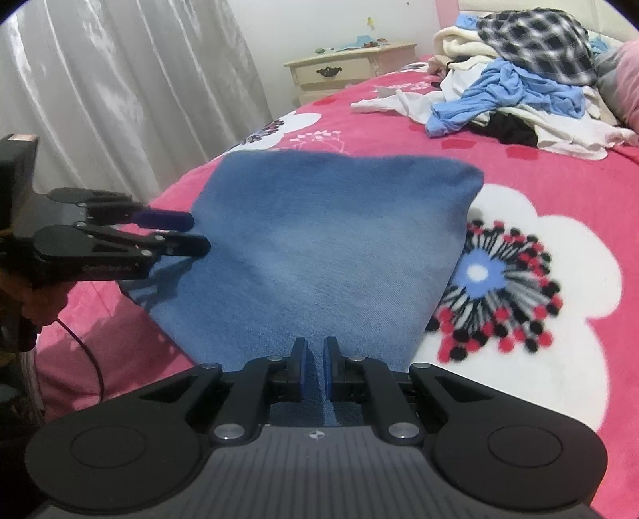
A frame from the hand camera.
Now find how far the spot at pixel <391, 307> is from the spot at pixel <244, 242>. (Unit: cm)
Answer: Estimated: 10.9 cm.
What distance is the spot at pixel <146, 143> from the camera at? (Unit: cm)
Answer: Roughly 101.7 cm.
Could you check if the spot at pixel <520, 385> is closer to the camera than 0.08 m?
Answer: no
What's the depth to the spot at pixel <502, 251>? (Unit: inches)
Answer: About 7.7 in from the camera.
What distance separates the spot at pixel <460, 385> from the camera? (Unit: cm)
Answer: About 7.2 cm from the camera.
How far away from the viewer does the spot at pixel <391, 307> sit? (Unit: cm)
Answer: It's roughly 15.8 cm from the lens.
